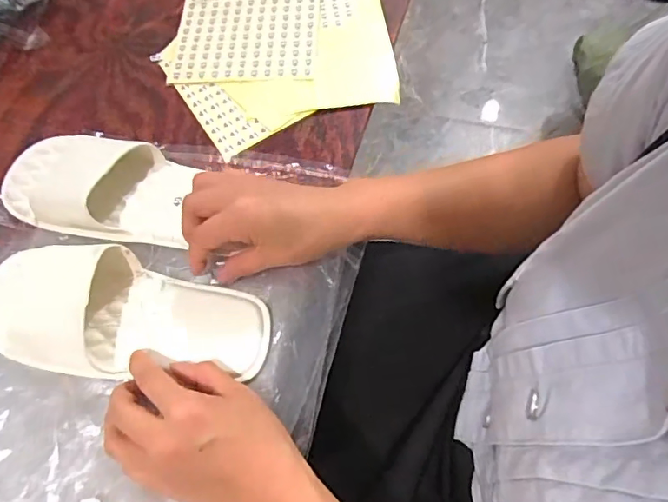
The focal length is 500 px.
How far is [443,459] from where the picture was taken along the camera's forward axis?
41.6 cm

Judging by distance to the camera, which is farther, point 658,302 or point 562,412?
point 562,412

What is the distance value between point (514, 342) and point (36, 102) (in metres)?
0.519

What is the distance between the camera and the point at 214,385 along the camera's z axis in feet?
1.141

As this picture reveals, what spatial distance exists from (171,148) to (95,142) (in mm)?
68

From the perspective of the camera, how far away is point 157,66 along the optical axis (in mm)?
536

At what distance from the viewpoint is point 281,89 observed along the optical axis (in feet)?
1.702

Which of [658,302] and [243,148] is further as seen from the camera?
[243,148]

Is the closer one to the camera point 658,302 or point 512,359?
point 658,302

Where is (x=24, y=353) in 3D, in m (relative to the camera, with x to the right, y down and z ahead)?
(-0.234, 0.077, 0.369)

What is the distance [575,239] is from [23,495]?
1.293ft

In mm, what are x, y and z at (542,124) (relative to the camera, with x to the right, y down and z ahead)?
(563, -342, 1358)

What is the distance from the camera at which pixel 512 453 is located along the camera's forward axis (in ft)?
0.870

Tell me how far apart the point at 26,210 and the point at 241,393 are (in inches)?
10.40

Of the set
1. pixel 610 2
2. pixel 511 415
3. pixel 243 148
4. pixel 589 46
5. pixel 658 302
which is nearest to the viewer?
pixel 658 302

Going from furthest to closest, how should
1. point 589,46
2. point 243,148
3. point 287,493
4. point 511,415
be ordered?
point 589,46
point 243,148
point 287,493
point 511,415

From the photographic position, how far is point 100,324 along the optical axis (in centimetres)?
39.1

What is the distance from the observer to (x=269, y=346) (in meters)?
0.387

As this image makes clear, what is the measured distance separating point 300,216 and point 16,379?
0.833 ft

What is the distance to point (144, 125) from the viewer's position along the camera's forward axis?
1.636ft

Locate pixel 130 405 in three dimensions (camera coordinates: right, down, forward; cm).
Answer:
(-13.9, 10.5, 33.5)

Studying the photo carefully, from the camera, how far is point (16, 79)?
0.521 meters

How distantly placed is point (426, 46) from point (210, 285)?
1.262 metres
